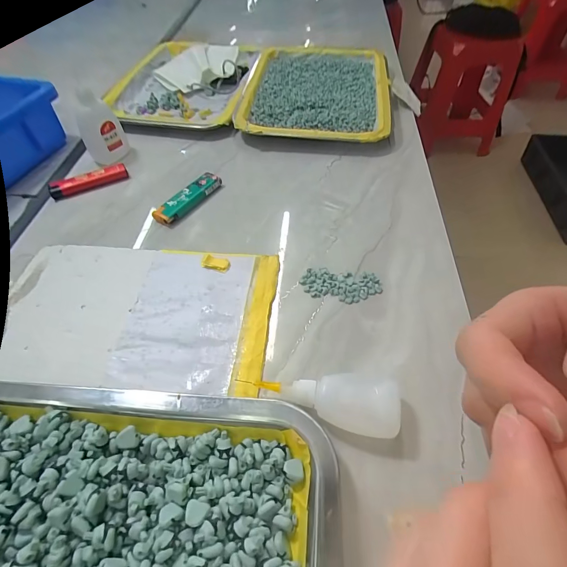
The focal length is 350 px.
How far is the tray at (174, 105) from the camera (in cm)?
50.6
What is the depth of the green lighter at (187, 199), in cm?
35.6
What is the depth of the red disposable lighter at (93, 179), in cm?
37.5
